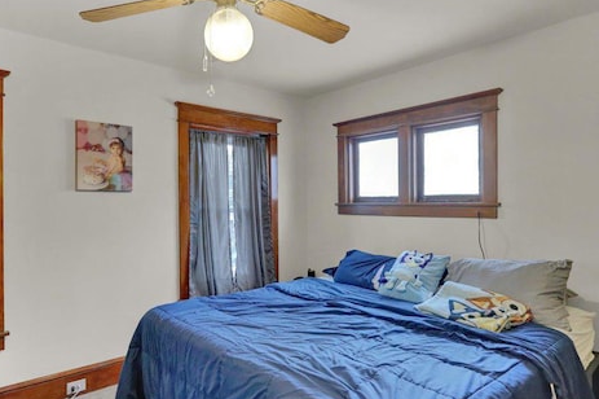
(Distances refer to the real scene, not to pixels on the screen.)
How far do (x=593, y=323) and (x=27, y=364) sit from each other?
3.58 m

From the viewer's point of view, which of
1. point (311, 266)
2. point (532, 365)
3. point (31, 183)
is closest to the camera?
point (532, 365)

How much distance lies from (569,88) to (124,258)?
10.7 feet

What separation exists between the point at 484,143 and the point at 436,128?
0.45m

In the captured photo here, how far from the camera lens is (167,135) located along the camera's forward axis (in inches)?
125

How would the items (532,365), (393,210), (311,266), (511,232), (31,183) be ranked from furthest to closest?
(311,266)
(393,210)
(511,232)
(31,183)
(532,365)

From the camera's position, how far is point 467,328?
2013mm

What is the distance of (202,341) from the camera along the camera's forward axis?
71.0 inches

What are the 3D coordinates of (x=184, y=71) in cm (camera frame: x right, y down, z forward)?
(-100, -109, 329)

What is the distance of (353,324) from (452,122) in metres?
1.94

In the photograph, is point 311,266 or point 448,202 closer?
point 448,202

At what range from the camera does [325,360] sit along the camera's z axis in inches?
62.7

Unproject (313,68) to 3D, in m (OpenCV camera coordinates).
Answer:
(0.10, -1.10, 3.35)

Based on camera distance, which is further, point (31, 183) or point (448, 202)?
point (448, 202)

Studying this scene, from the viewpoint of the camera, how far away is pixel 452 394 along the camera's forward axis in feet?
4.43

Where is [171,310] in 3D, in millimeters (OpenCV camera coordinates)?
(-758, 652, 2203)

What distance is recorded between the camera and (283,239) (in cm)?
404

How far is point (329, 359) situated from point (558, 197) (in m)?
2.01

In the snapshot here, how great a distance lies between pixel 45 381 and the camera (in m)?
2.42

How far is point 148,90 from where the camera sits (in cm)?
306

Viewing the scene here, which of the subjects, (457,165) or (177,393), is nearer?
(177,393)

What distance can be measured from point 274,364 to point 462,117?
96.5 inches

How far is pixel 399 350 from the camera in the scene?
176 centimetres
